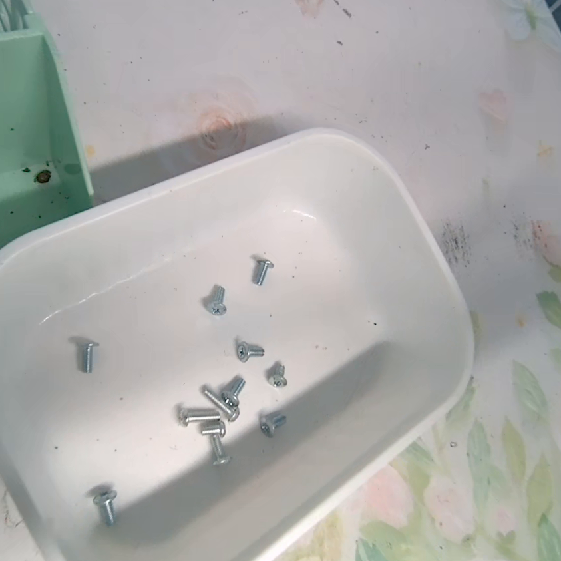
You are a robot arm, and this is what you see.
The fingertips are 16 cm off the work surface.
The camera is 26 cm above the work surface.
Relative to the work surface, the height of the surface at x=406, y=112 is 0 cm.
